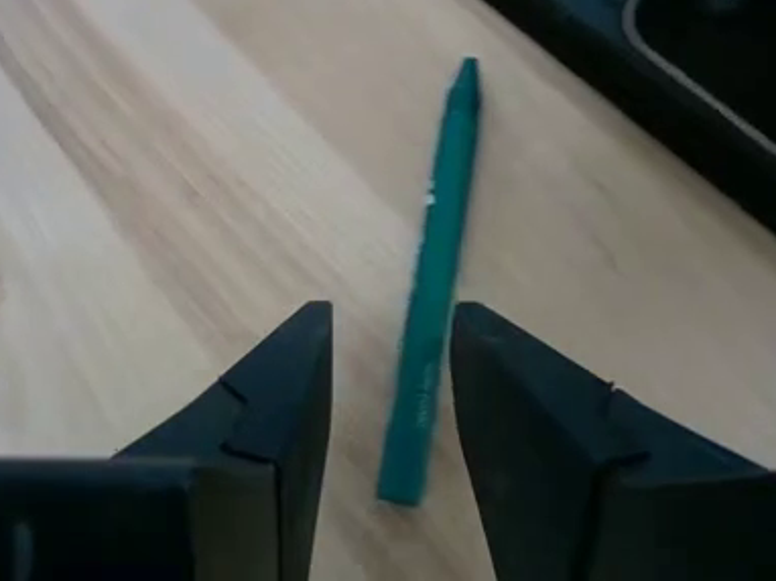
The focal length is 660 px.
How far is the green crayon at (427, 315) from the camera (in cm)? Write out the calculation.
Real size ≈ 8.9 cm
Endpoints: (397, 504), (470, 57)
Apparent size = √((470 - 397)² + (504 - 57)²) = 453 px
Depth = focal length · real size / apparent size = 660 · 8.9 / 453 = 13.0 cm
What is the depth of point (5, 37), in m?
0.168
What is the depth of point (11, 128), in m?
0.157
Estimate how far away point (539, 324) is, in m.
0.121
